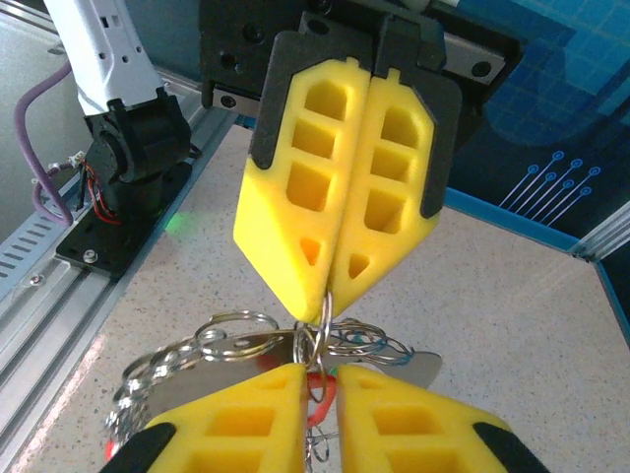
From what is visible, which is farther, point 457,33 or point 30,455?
point 30,455

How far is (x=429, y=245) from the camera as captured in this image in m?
0.597

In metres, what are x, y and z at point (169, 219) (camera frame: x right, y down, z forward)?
(-0.180, -0.026, 0.472)

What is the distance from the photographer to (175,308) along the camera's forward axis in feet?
1.315

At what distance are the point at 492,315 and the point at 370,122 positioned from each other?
0.522m

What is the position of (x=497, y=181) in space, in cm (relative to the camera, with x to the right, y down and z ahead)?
(33.8, -10.9, 71.6)

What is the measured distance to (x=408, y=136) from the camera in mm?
104

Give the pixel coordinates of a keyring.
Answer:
(236,316)

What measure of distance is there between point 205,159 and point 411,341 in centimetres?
38.0

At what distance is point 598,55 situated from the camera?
543 millimetres

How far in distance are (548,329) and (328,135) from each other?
0.599 m

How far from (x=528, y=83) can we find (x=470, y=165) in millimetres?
162

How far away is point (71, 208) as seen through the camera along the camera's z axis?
440 millimetres

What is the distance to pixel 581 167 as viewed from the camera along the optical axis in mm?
666

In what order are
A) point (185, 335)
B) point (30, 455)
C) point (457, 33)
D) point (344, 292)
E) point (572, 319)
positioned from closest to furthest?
point (344, 292) → point (457, 33) → point (30, 455) → point (185, 335) → point (572, 319)

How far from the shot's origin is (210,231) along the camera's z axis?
0.480 m

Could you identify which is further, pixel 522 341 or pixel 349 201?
pixel 522 341

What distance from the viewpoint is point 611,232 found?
2.381 feet
